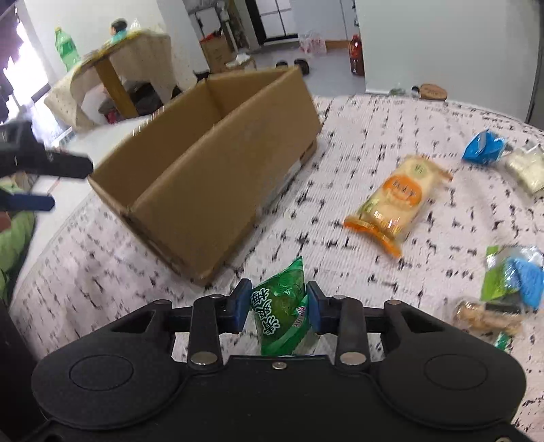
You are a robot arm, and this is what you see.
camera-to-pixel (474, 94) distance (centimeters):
87.8
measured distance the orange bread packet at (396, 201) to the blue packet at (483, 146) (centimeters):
12.2
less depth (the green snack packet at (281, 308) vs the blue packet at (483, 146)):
green snack packet
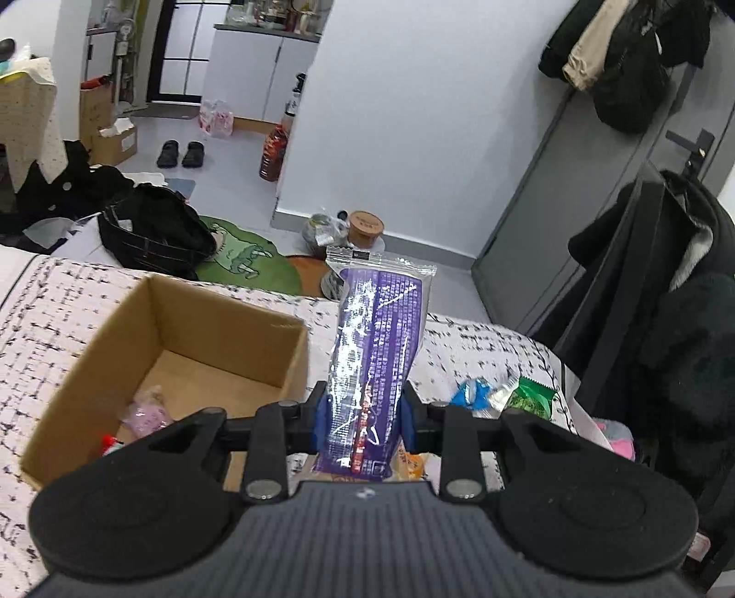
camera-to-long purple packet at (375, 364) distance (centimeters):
13.5
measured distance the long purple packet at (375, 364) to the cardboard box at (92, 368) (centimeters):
22.8
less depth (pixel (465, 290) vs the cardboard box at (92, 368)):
cardboard box at (92, 368)
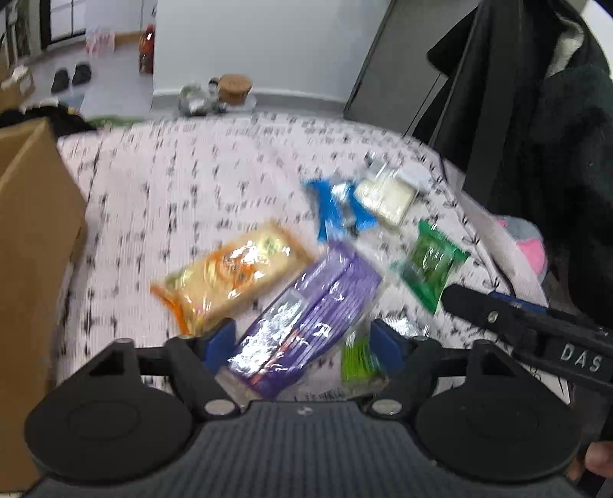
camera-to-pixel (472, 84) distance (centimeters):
28.5
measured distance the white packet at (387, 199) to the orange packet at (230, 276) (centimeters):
15.0
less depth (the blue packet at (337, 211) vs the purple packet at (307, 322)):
purple packet
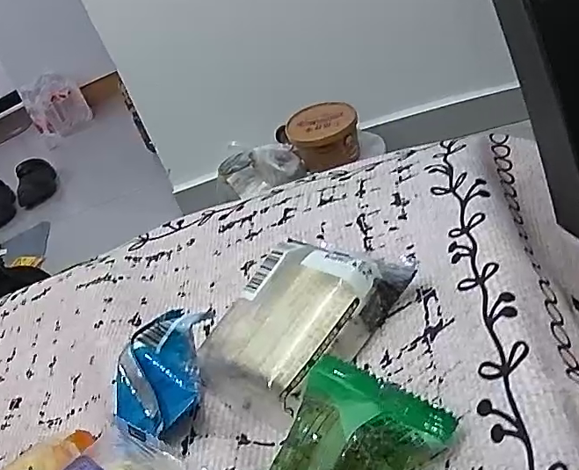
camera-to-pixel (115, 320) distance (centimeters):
33.8
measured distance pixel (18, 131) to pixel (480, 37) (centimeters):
217.0
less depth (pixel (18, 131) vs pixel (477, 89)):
pixel (477, 89)
